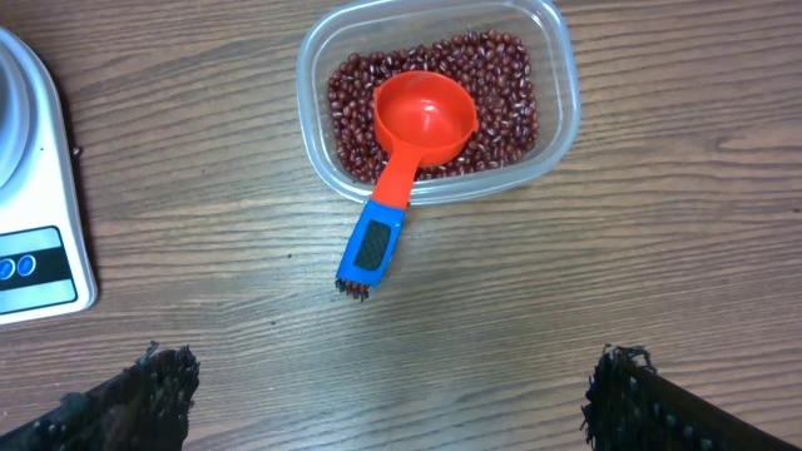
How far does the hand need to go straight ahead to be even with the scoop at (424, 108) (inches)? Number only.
8
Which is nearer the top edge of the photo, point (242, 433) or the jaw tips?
The jaw tips
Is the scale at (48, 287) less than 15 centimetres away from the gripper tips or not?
No
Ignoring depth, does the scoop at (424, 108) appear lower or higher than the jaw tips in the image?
Higher
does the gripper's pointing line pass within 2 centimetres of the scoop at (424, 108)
No
